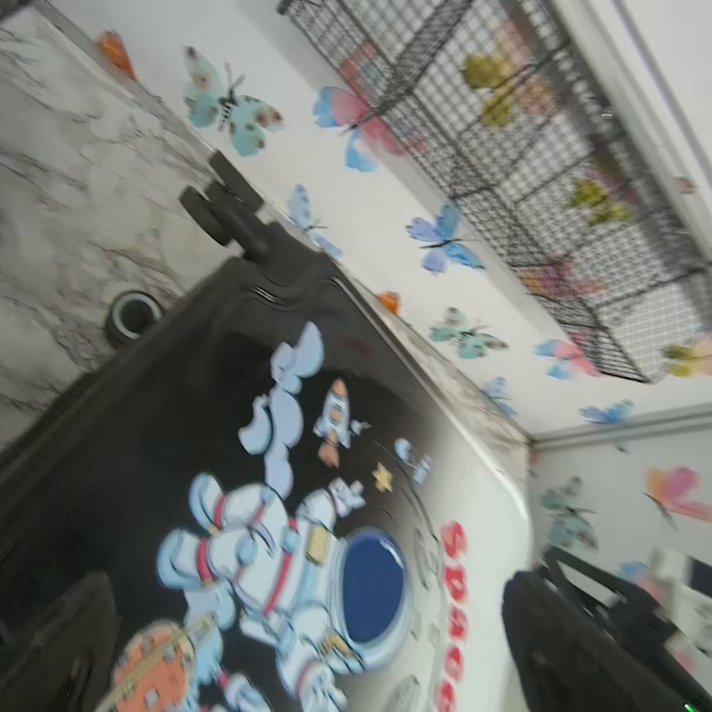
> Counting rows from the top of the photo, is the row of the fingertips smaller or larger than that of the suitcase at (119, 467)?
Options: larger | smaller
larger
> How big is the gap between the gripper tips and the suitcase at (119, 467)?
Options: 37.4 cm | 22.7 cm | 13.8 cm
13.8 cm
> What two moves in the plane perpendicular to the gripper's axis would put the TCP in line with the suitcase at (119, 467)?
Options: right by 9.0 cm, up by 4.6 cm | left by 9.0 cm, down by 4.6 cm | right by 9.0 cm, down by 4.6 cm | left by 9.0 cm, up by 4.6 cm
left by 9.0 cm, down by 4.6 cm
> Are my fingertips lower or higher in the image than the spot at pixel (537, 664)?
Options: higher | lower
higher
